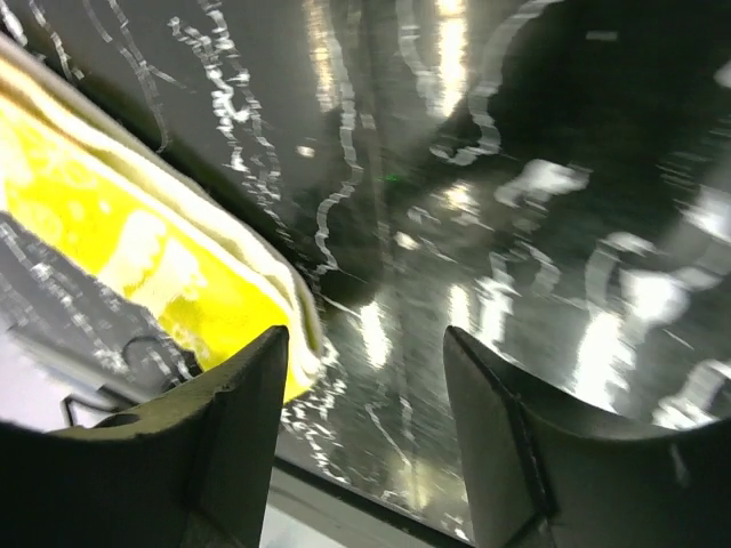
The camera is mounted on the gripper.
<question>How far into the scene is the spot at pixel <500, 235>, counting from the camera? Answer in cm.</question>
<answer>about 14 cm</answer>
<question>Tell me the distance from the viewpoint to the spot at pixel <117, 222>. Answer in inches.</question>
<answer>about 9 in</answer>
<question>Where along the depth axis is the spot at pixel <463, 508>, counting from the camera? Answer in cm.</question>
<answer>about 29 cm</answer>
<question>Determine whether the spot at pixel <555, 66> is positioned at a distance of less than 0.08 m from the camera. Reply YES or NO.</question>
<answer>NO</answer>
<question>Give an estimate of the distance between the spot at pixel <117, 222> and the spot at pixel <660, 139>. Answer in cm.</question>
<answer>about 23 cm</answer>
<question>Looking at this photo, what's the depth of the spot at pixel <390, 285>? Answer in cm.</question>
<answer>about 19 cm</answer>
